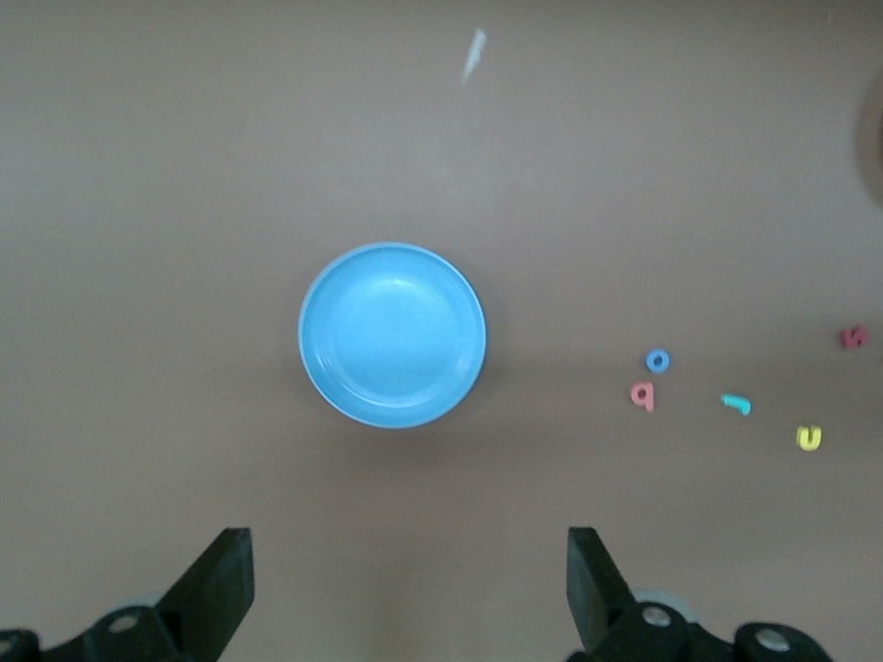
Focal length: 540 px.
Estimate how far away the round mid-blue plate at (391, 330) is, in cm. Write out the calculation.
Real span ≈ 19.6 cm
Edge pixels: (300, 335), (484, 335)
Span in pixels = 484 - 300 = 184 px
Distance from the camera = focal length · real span / span in pixels = 540 · 19.6 / 184 = 57.5 cm
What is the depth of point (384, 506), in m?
0.623
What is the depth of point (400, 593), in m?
0.640
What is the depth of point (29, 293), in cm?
58.1
